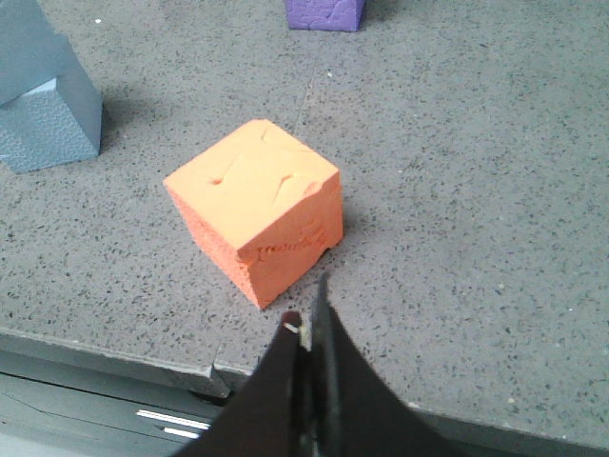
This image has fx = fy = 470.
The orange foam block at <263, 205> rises 6 centimetres from the countertop.
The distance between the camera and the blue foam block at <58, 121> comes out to 30 centimetres.
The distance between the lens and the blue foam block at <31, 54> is 27 centimetres.
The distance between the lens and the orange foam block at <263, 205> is 21 centimetres.
